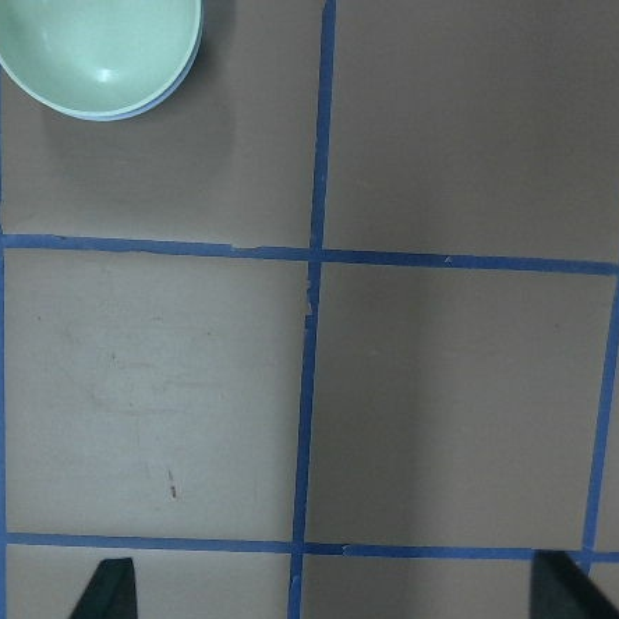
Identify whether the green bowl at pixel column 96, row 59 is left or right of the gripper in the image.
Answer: Left.
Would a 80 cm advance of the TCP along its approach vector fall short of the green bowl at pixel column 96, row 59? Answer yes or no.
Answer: No.
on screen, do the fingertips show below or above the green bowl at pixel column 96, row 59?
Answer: Below.
